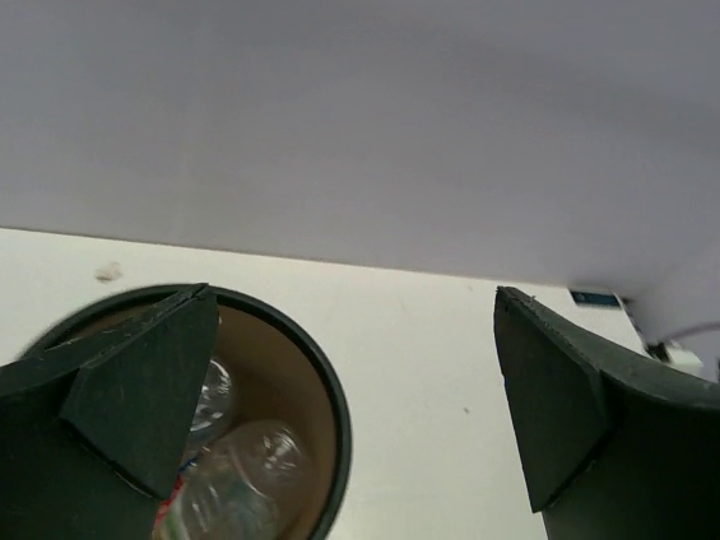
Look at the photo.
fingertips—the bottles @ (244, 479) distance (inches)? That's about 8.9 inches.
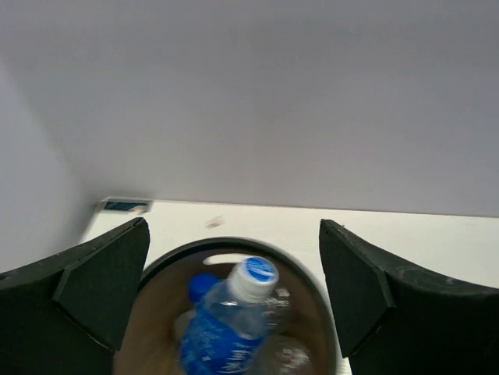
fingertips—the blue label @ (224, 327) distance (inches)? That's about 5.4 inches.
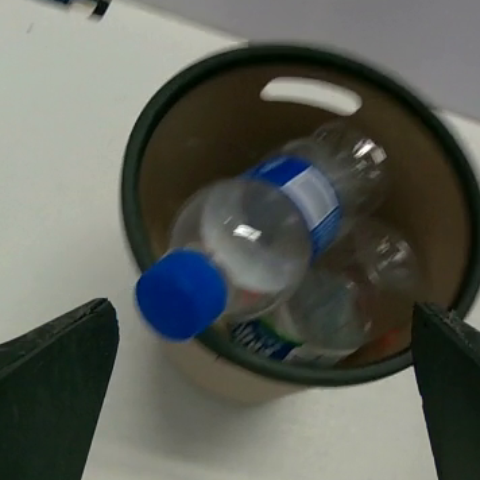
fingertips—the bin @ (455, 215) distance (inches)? That's about 7.6 inches.
